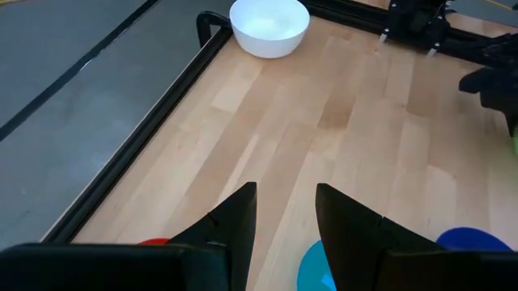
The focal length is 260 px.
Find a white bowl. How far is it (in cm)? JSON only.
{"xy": [270, 23], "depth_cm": 56.8}
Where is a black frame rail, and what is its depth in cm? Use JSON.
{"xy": [358, 15], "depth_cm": 60.9}
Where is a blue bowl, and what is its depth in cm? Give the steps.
Location: (466, 238)
Opposite edges: (438, 238), (499, 239)
Span in pixels = √((499 - 438)² + (239 - 238)²) = 61 px
Physical span ≈ 7.3 cm
Depth = focal length × physical span / span in pixels = 260 × 7.3 / 61 = 31.1 cm
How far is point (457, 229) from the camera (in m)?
0.333
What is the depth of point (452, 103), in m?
0.501
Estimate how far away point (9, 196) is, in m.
1.238
